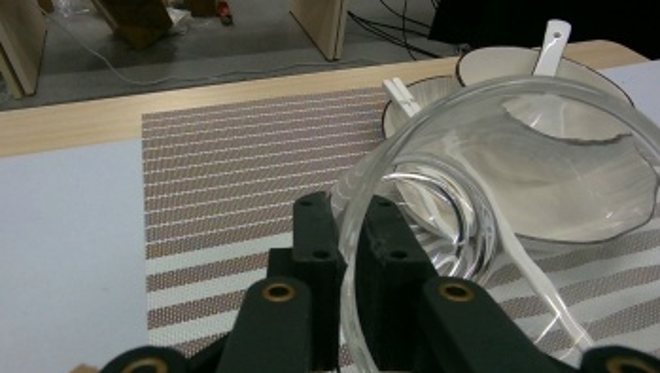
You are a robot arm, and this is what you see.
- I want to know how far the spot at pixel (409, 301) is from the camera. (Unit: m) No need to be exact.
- ~0.08 m
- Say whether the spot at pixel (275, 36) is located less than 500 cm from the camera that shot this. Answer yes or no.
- yes
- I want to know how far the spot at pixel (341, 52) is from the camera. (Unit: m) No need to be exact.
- ~1.80 m
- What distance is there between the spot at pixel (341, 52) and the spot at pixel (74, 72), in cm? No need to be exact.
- ~108 cm
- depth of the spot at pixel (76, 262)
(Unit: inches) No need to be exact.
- ~9 in
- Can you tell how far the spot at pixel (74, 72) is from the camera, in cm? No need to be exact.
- ~154 cm
